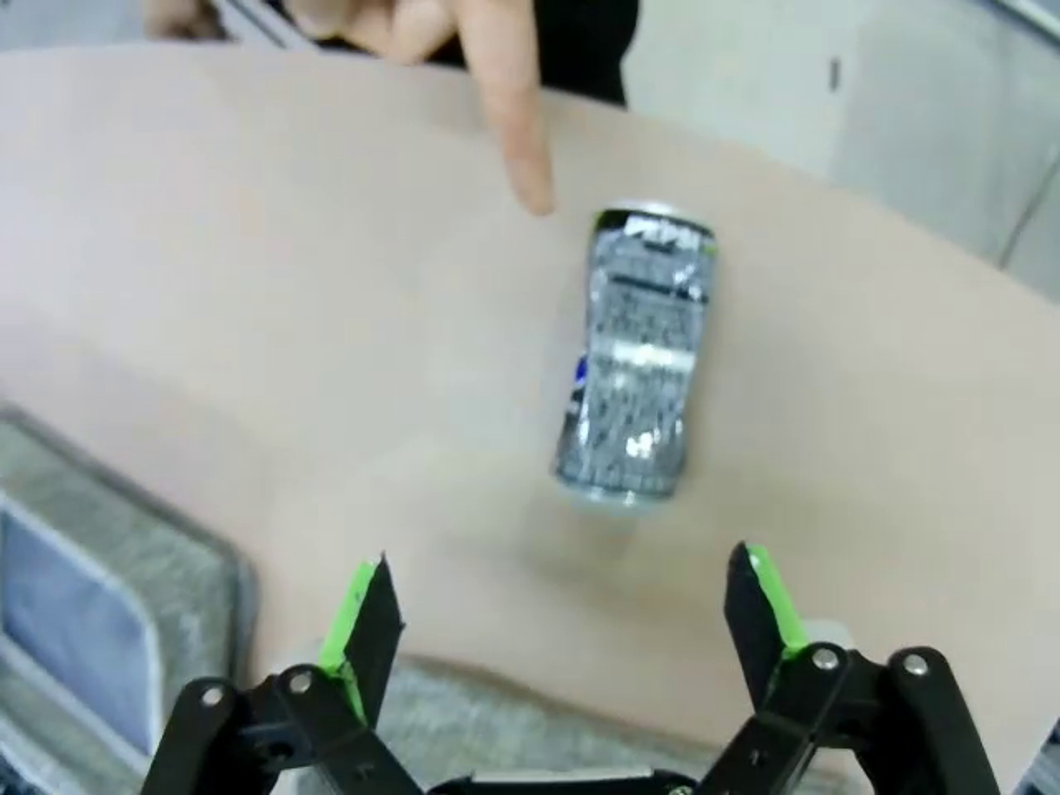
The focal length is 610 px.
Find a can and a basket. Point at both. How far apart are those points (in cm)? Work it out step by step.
Can: pixel (638, 373), depth ≈ 21.8 cm
Basket: pixel (100, 565), depth ≈ 22.3 cm
Offset across the image ≈ 25.1 cm
Depth offset = 22.3 - 21.8 = 0.5 cm
Straight-line distance = √(offset across the image² + depth offset²) = √(25.1² + 0.5²) = 25.1 cm
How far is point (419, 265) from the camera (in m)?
0.280
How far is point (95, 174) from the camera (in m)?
0.323
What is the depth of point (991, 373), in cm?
23.2
